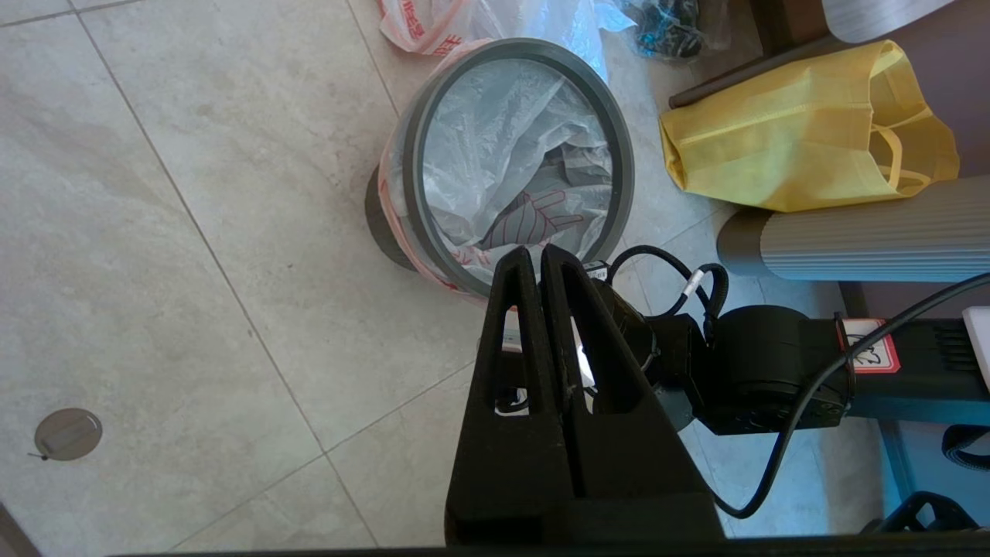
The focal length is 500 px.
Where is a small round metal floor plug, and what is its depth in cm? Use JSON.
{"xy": [70, 430], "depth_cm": 58.3}
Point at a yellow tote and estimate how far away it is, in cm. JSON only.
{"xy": [823, 136], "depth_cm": 72.7}
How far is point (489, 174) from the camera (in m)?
0.541
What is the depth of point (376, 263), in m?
0.730
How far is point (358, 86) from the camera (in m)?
0.720
